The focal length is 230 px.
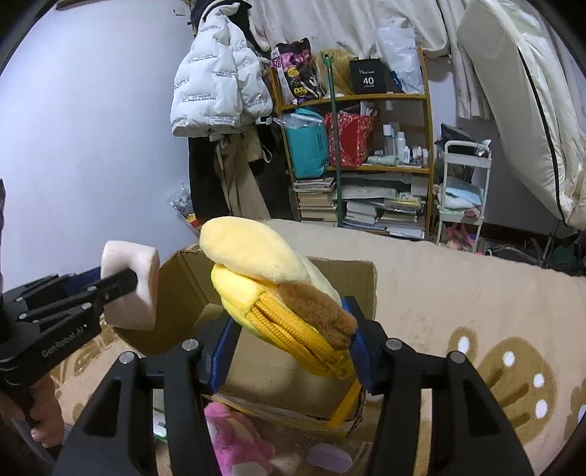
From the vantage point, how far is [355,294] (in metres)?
0.23

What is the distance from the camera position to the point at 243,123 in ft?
2.97

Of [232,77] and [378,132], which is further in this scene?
[378,132]

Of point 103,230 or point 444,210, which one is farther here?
point 103,230

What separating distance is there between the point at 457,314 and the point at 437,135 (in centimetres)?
79.5

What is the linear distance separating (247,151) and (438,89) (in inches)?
41.28

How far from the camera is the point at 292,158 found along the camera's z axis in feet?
3.34

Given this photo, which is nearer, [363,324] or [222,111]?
[363,324]

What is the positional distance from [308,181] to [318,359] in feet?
3.41

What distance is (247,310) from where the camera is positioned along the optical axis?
0.08 metres

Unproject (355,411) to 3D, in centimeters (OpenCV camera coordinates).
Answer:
(3.7, 9.7, 10.0)

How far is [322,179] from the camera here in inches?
40.78

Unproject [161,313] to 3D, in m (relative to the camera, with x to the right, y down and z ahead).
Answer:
(-0.165, 0.089, 0.243)

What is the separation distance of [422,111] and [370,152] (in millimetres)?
377

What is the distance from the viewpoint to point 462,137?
1.834 feet

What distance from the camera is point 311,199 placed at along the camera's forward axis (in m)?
1.11

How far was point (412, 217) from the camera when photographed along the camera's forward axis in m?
0.96

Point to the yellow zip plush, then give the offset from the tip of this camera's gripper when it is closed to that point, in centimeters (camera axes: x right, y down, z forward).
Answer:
[274, 294], offset (-0.8, -1.7, -4.4)
